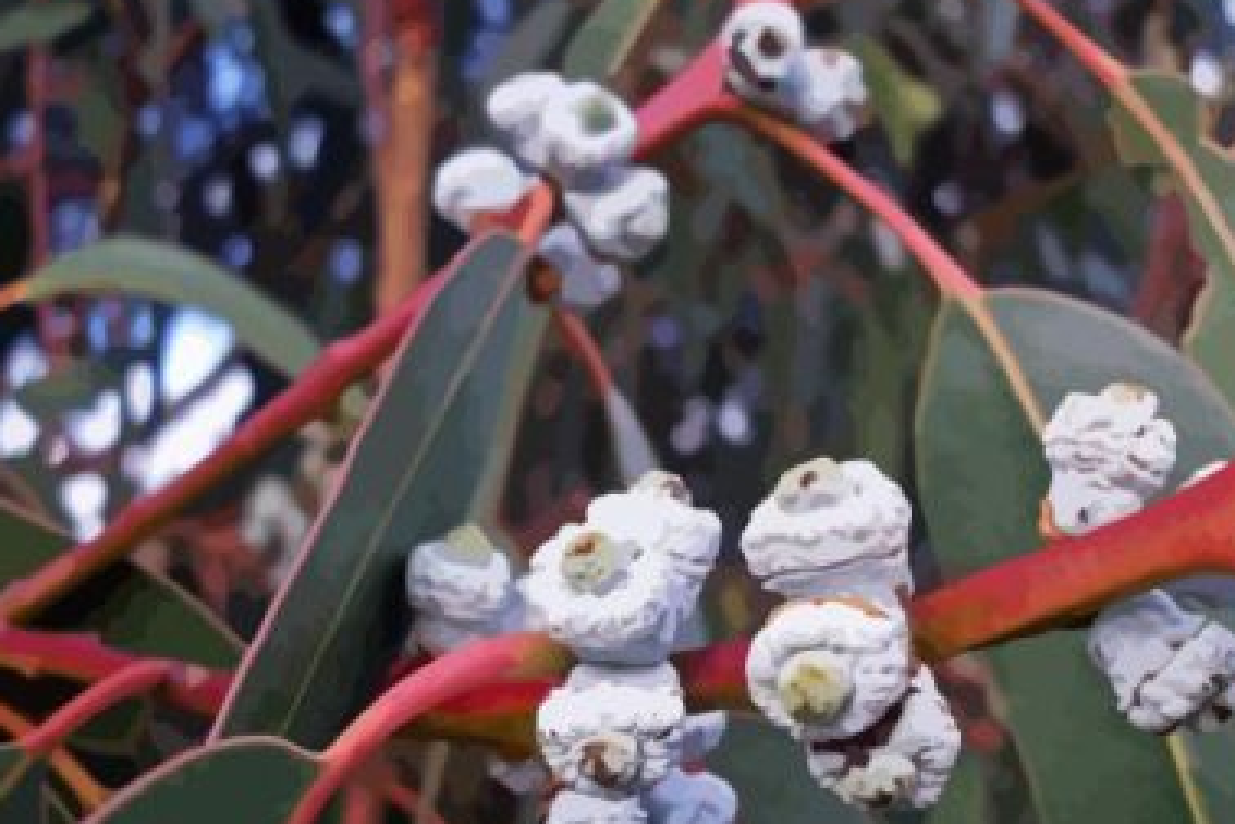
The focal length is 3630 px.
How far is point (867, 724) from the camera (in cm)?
35.6
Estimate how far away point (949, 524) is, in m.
0.467
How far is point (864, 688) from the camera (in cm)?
35.4
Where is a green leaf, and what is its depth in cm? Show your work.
Location: (396, 498)
Edge pixels: (272, 734), (521, 250)
Apparent size = √((521 - 272)² + (734 - 250)²) = 544 px
Real size ≈ 6.4 cm
Depth = focal length × real size / apparent size = 3630 × 6.4 / 544 = 42.7 cm
